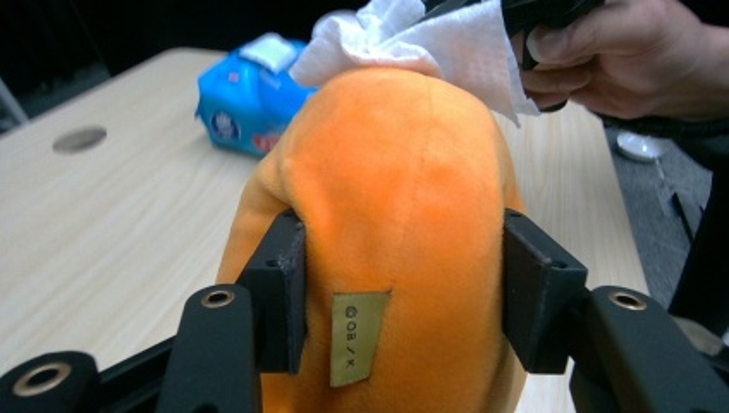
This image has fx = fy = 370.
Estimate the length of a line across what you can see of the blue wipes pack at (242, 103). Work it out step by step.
True size ≈ 12.3 cm
Edges: (213, 143), (290, 39)
Size in the image = sqrt((290 - 213)^2 + (143 - 39)^2) = 129 px
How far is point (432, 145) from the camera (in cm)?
8.4
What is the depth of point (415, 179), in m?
0.081
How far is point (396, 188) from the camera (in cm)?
8.0
